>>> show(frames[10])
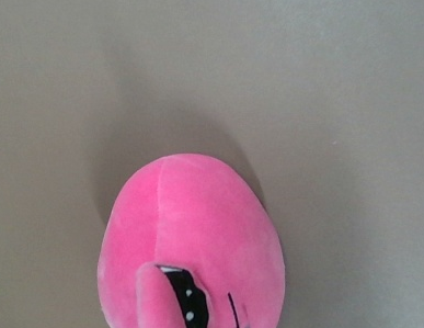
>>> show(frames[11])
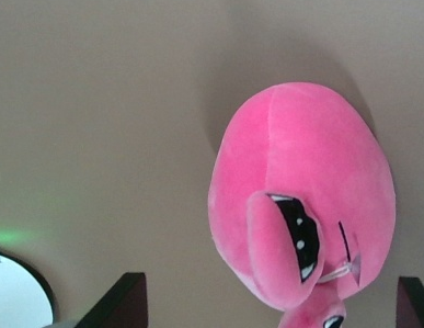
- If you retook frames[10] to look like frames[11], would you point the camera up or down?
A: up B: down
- B
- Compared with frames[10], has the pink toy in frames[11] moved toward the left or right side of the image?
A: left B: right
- B
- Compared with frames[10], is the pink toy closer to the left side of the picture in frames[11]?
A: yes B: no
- B
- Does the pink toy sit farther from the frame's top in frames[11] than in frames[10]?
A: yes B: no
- B
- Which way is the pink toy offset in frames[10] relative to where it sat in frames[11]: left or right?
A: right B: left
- B
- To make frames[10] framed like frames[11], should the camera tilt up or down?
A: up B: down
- B
